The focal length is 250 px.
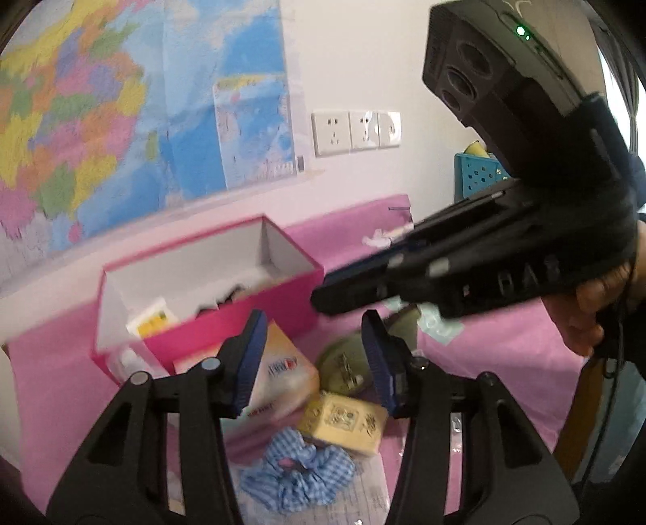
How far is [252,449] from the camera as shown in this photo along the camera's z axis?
18.9 centimetres

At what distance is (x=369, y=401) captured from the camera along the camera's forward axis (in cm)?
23.4

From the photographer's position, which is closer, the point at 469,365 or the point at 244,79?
the point at 469,365

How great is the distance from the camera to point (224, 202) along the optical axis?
15.35 inches

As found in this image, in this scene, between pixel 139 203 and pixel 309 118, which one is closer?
pixel 139 203

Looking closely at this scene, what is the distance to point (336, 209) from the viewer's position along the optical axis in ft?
1.761

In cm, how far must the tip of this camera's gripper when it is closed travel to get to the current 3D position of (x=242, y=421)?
15.1

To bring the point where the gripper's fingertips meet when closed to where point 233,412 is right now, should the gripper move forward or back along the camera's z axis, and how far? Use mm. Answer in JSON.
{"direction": "back", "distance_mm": 65}

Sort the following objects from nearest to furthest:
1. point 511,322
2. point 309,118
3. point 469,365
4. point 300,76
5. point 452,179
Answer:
point 469,365
point 511,322
point 300,76
point 309,118
point 452,179

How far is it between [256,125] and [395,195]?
0.401 m

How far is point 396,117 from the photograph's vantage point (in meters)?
0.515

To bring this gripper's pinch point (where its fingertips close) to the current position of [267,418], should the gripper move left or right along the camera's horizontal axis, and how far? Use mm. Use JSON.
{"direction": "left", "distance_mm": 46}

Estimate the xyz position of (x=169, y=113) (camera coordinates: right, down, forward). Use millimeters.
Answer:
(-207, -202, 271)

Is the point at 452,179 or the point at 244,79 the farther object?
the point at 452,179

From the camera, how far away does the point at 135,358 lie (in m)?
0.160

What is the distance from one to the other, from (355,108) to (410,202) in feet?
1.126

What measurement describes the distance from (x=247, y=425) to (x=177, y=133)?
0.382 meters

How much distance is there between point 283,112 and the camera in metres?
0.373

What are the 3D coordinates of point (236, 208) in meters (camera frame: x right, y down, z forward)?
(-0.132, -0.079, 0.408)

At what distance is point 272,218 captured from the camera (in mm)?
457

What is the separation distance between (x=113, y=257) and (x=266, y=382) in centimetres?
31.6

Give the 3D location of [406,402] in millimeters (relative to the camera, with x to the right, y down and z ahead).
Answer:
(28, 45, 62)

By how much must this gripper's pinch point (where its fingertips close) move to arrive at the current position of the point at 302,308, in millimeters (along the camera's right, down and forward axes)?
(-14, 32, 170)

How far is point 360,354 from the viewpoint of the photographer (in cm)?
23.0

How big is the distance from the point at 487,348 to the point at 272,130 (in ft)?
1.565

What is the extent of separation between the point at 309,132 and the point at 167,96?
0.845ft

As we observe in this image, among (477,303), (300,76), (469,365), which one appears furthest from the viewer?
(300,76)
